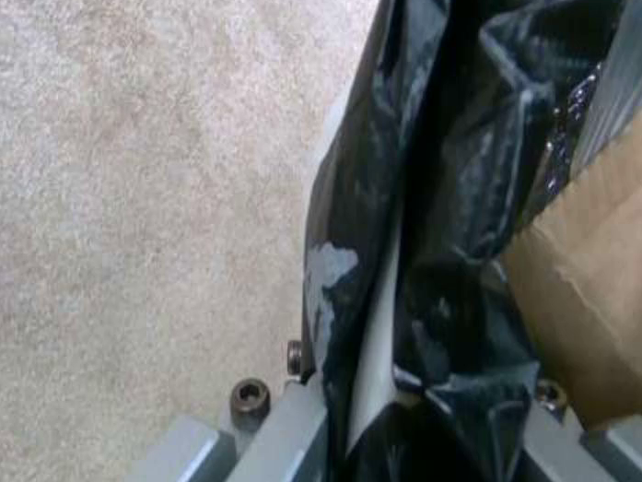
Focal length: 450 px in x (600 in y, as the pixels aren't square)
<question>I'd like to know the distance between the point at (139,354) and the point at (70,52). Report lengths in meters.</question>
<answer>0.205 meters</answer>
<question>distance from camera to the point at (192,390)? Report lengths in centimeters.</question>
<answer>42.2 centimeters</answer>
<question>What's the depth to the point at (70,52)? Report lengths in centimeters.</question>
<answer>39.4 centimeters</answer>
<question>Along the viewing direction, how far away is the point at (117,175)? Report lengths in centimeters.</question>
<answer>40.3 centimeters</answer>
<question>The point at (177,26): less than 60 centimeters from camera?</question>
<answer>yes</answer>
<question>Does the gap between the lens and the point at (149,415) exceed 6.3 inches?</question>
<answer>yes</answer>
